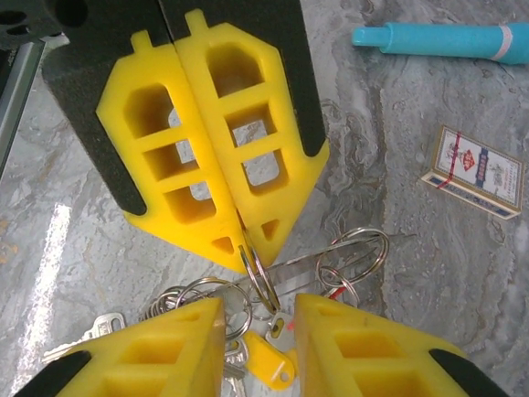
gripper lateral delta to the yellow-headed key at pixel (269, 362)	0.008 m right
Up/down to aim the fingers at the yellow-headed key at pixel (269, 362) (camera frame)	down
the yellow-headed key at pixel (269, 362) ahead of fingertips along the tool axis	0.094 m
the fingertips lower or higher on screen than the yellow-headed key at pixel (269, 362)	higher
